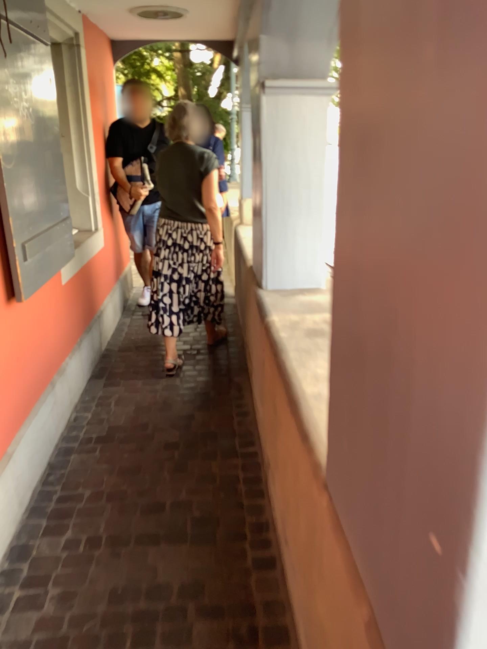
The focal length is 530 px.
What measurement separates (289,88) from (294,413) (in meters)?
1.49

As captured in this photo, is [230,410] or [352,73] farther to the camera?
[230,410]

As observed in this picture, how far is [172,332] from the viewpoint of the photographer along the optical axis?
342cm

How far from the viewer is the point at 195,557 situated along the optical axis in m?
1.91

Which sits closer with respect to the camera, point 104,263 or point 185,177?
point 185,177

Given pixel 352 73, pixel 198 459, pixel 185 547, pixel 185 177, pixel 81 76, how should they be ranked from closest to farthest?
pixel 352 73
pixel 185 547
pixel 198 459
pixel 185 177
pixel 81 76

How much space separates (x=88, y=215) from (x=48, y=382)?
4.12 feet

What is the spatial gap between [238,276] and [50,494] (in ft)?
5.03

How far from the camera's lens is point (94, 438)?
2670 millimetres

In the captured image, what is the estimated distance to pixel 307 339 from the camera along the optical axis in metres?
1.94

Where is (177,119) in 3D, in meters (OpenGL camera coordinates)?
(-0.37, 1.13, -3.06)

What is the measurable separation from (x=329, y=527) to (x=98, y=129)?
355cm

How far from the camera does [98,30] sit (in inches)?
155

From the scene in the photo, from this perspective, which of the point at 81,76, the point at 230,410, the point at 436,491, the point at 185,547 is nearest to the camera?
the point at 436,491

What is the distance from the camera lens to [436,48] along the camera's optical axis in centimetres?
53

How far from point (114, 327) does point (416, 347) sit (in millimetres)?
3662

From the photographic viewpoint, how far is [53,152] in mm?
2527

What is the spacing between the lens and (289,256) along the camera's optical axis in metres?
2.54

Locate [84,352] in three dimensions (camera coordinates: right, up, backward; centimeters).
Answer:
(-93, -21, -315)

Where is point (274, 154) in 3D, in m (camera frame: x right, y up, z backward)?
(0.15, 0.77, -2.52)

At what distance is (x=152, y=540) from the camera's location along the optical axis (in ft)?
6.55

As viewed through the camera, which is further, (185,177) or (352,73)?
(185,177)

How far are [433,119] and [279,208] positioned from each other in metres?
2.03
